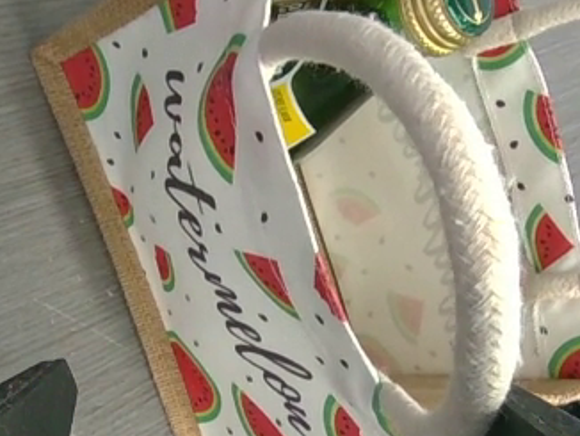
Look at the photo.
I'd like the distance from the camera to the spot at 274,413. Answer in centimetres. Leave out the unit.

27.9

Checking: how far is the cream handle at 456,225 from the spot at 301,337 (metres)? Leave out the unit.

0.133

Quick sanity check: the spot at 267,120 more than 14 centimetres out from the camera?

Yes

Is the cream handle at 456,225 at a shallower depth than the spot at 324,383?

Yes

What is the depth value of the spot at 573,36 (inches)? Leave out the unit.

24.5

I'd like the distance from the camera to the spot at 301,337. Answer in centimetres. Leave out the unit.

23.6

